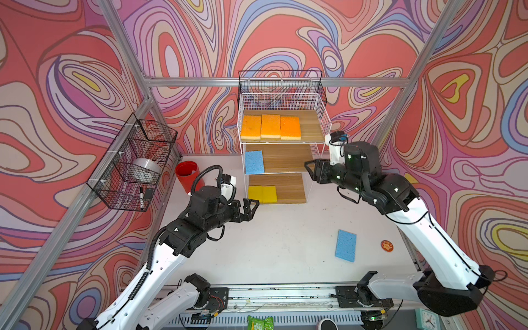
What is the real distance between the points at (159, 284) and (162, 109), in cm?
87.5
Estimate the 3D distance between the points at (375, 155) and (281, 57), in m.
0.665
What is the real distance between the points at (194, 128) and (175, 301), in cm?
84.9
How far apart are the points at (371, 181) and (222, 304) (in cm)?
65.6
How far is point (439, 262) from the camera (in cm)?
39.7
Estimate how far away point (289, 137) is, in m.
0.692
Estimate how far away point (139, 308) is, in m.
0.395
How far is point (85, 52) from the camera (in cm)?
63.5
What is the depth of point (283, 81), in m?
0.905
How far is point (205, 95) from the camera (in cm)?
99.4
